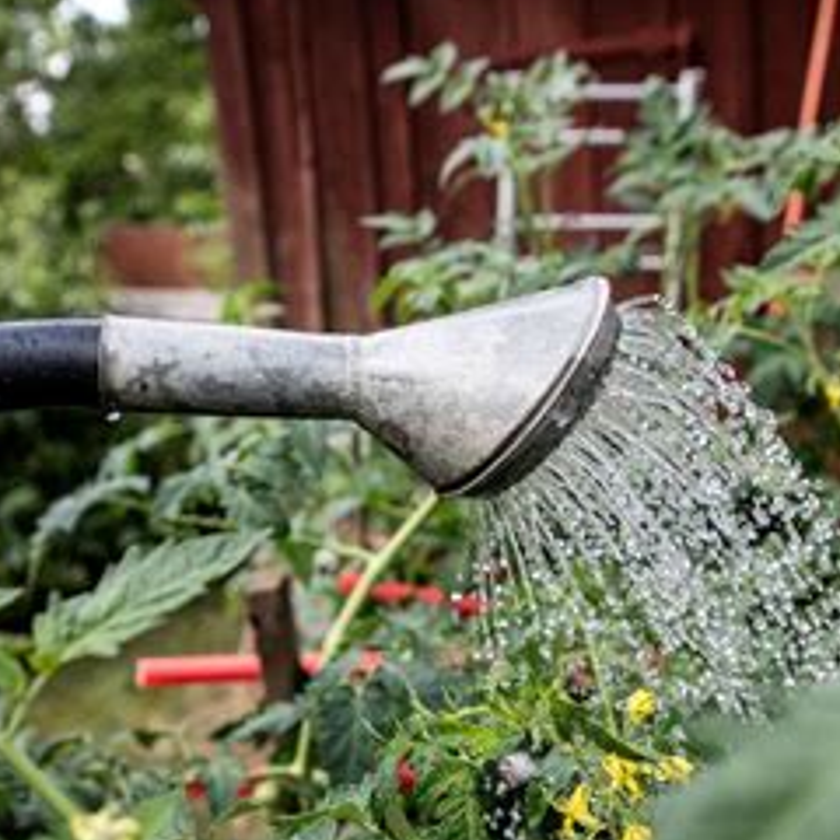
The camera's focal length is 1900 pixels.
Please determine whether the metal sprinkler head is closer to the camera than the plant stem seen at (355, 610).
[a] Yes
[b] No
[a]
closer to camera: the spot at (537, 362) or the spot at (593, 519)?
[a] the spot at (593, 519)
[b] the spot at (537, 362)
[b]
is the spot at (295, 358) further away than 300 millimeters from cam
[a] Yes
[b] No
[a]
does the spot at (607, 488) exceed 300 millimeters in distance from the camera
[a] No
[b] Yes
[b]
